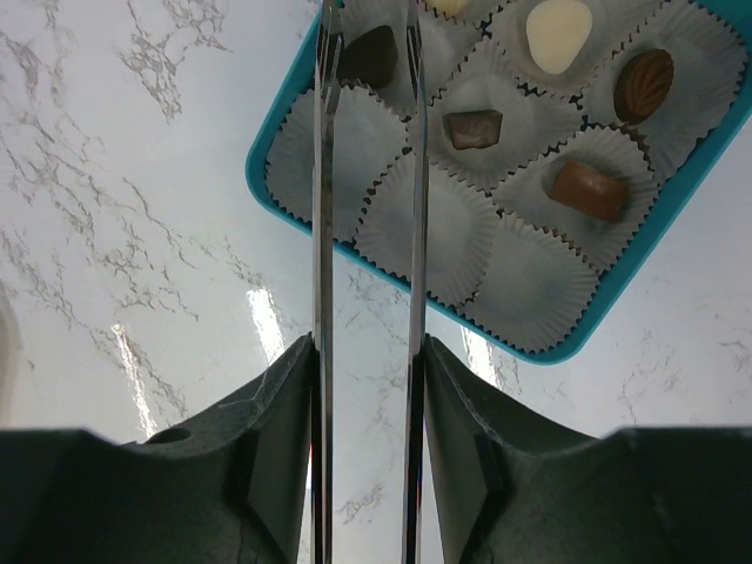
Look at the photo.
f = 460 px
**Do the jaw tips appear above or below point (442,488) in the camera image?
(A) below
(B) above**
B

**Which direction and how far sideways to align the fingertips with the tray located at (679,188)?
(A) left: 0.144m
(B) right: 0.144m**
B

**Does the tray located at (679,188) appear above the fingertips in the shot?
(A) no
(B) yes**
B

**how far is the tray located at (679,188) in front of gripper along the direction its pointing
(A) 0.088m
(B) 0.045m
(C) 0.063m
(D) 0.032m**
A

